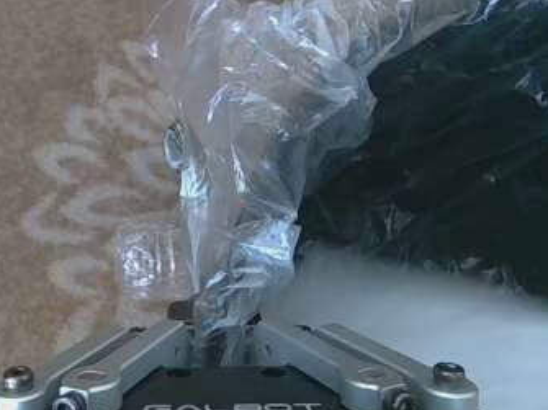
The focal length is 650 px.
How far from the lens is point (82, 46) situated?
0.549m

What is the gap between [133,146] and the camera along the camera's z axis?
522 millimetres

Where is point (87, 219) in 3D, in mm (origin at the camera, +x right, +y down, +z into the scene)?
(-142, 12, 482)

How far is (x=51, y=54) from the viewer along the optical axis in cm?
53.4

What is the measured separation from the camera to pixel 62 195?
48.4cm

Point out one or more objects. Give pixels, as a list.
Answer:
- clear plastic liner (257, 115)

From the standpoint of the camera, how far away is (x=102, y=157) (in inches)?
20.01

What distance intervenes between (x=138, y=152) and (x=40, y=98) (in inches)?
3.71

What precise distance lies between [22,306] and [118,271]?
73mm

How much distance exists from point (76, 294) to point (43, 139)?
5.19 inches

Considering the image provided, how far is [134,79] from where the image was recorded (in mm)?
552

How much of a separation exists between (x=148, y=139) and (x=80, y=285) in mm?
138

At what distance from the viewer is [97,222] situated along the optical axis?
1.588 feet

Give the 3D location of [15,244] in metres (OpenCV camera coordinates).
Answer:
(-0.189, 0.030, 0.455)

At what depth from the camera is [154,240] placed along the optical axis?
1.570ft
